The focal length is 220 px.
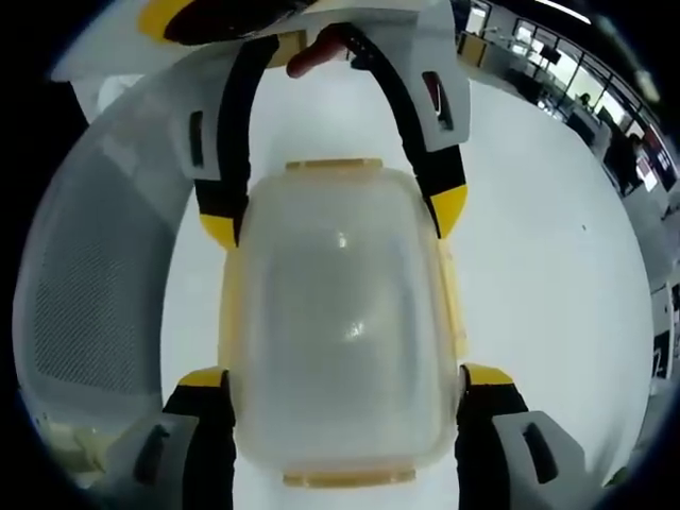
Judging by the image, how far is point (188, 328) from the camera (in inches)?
6.47

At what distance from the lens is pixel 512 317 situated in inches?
6.58

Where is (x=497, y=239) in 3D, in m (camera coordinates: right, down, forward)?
(0.162, -0.024, 0.198)

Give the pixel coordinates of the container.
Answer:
(338, 329)

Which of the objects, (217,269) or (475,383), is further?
(217,269)

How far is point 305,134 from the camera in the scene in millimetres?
254

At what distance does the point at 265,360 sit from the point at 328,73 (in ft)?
1.66

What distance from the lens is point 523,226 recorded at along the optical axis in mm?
206

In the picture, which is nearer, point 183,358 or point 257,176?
point 183,358

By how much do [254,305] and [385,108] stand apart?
1.073 ft

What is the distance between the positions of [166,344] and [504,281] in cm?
33.6

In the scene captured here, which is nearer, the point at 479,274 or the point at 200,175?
the point at 200,175

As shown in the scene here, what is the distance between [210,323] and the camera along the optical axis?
6.57 inches

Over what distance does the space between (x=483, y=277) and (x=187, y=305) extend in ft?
0.92

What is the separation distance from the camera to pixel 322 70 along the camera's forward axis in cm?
35.8

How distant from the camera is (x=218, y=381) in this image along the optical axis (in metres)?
0.07

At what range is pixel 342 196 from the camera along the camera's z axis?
142mm

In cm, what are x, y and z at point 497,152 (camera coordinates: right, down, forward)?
(23.7, -16.9, 25.8)
